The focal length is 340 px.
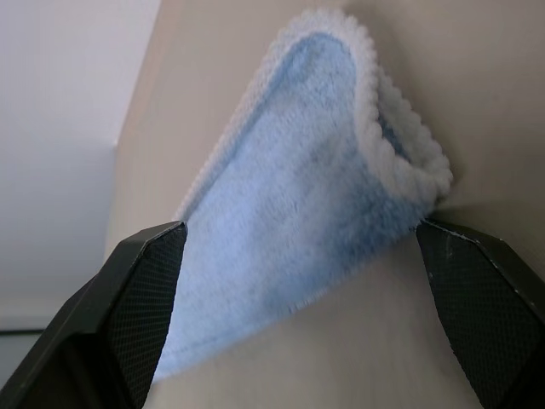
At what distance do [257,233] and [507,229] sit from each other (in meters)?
0.084

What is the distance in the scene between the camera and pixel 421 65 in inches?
3.46

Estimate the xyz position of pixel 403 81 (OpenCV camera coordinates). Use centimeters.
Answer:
(3.6, -3.3, 8.9)

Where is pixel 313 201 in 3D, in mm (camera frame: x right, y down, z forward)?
(14, -1, 106)

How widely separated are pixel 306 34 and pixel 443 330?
0.094 m

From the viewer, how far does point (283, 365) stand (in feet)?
0.414

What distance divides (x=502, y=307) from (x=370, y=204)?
0.117ft

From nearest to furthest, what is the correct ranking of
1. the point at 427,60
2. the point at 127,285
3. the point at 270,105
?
the point at 127,285 < the point at 427,60 < the point at 270,105

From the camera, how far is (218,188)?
6.80 inches

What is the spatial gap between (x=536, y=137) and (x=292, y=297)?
0.081 m

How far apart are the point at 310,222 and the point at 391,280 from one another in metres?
0.030

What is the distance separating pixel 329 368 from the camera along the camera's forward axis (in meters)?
0.105

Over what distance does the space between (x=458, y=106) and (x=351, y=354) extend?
0.244 ft

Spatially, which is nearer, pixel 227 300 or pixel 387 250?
pixel 387 250

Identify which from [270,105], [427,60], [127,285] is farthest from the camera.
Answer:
[270,105]

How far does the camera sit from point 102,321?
0.055m

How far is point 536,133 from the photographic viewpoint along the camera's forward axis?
0.070 metres

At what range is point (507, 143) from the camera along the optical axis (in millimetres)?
74

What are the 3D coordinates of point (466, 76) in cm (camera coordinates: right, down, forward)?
(4.7, -3.1, 7.9)

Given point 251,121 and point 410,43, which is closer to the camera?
point 410,43

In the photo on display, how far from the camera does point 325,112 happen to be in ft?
0.339

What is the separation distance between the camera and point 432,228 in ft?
0.261

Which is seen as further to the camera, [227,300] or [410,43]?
[227,300]
